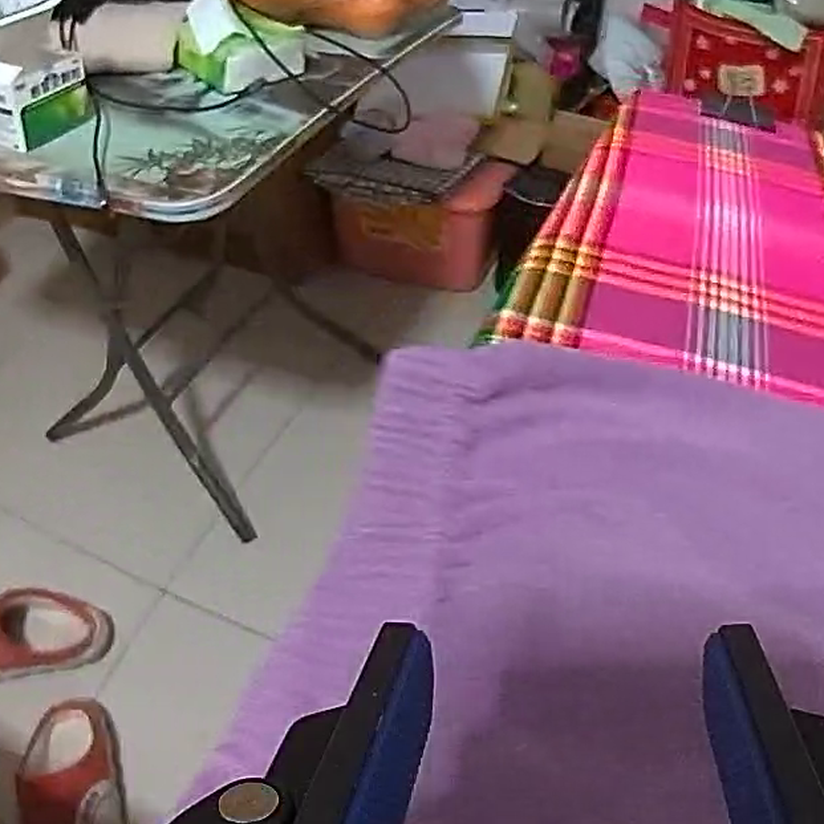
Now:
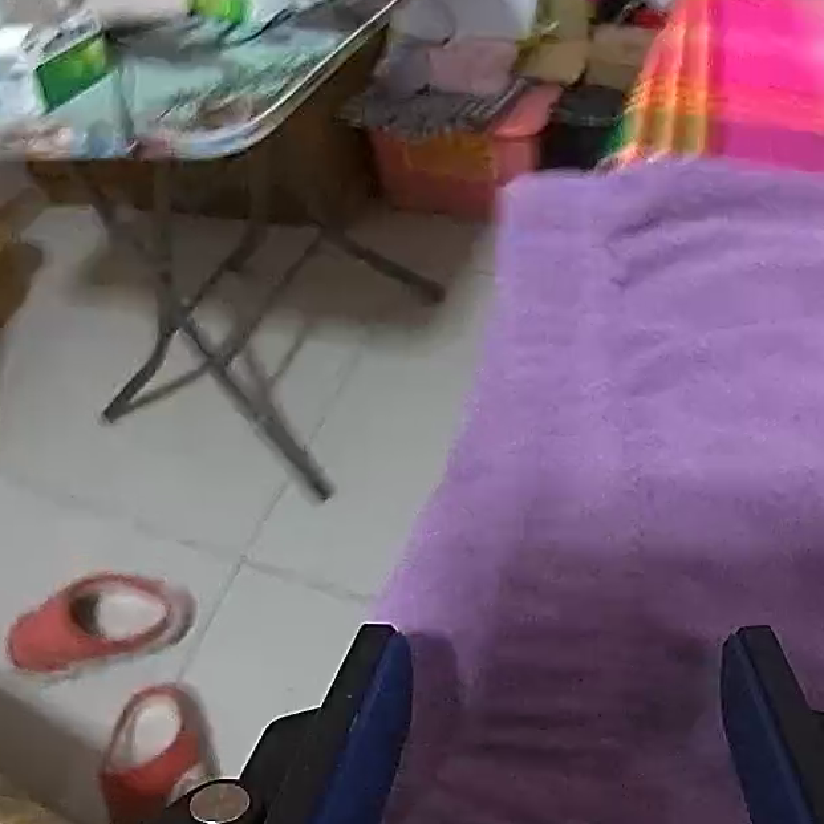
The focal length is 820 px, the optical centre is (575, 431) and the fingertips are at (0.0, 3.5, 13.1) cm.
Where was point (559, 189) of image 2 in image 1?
[427, 361]
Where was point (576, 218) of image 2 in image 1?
[438, 388]
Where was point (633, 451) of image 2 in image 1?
[450, 585]
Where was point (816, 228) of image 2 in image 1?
[641, 406]
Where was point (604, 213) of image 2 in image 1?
[461, 385]
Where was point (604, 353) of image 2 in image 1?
[442, 504]
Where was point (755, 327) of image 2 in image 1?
[568, 493]
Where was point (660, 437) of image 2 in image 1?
[475, 579]
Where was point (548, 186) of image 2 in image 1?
[419, 357]
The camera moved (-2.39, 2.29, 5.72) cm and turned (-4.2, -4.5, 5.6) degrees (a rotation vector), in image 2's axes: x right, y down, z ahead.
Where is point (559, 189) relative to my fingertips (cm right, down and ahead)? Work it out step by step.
Same point in image 1: (427, 361)
Lens distortion: small
Corrected for the turn = (427, 361) rotated by (4.2, 4.5, -5.6) degrees = (483, 313)
Disparity in y = 313 - 189 = 124 px
Pixels from centre = 313 - 431 = -118 px
Depth = (focal length * move down - pixels from centre * move ahead) / disparity = (820 * 2.29 - (-118) * 5.72) / 124 = (1877.8 - (-674.96)) / 124 = 2552.76 / 124 = 20.6 cm
Right of the camera ≈ -0.4 cm
Down from the camera ≈ -6.3 cm
Offset = (right, down, depth) - fingertips = (-0.4, -6.3, 20.6) - (0.0, 3.5, 13.1) = (-0.4, -9.8, 7.5) cm
Between the fingers? no
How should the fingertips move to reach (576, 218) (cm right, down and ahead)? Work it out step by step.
Same point in image 1: (438, 388)
Lens distortion: small
Corrected for the turn = (438, 388) rotated by (4.2, 4.5, -5.6) degrees = (496, 339)
Disparity in y = 339 - 218 = 121 px
Pixels from centre = 339 - 431 = -92 px
Depth = (focal length * move down - pixels from centre * move ahead) / disparity = (820 * 2.29 - (-92) * 5.72) / 121 = (1877.8 - (-526.24)) / 121 = 2404.04 / 121 = 19.9 cm
Right of the camera = (x - centre x) * depth / focal length = (576 - 575) * 19.9 / 820 = 0.0 cm
Down from the camera = (y - centre y) * depth / focal length = (218 - 431) * 19.9 / 820 = -5.2 cm
Offset = (right, down, depth) - fingertips = (0.0, -5.2, 19.9) - (0.0, 3.5, 13.1) = (0.0, -8.7, 6.8) cm
Between the fingers? no
